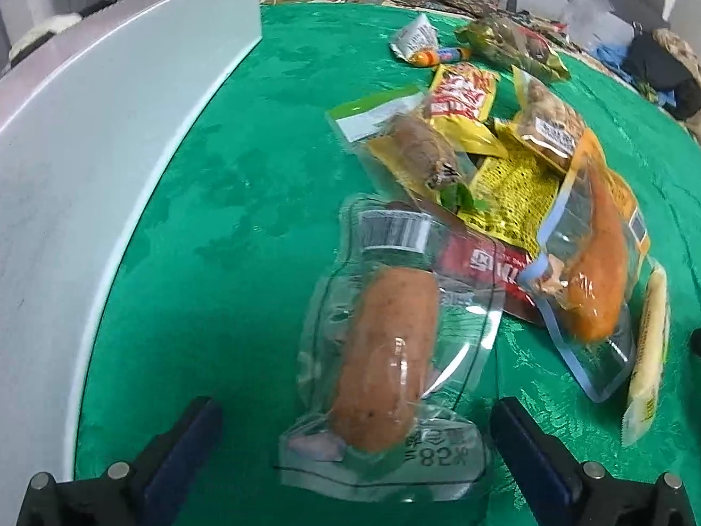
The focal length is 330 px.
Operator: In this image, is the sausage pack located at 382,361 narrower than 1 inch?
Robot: no
